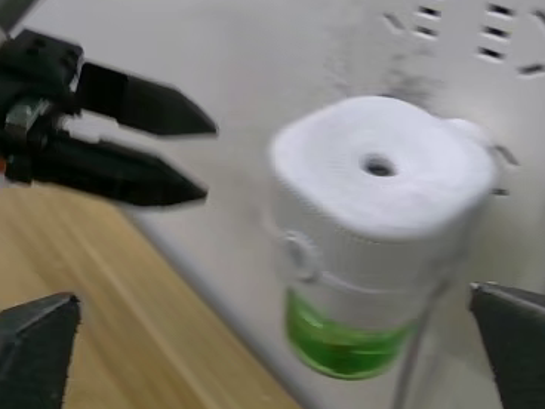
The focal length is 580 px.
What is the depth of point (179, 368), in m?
0.425
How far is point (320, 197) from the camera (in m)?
0.154
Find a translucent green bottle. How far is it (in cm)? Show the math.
Location: (335, 350)
Endpoints: (285, 326), (395, 358)
Span in pixels = √((395 - 285)² + (358 - 326)²) = 115 px
Physical span ≈ 4.0 cm
Depth = focal length × physical span / span in pixels = 580 × 4.0 / 115 = 20.2 cm
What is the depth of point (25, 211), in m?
0.587
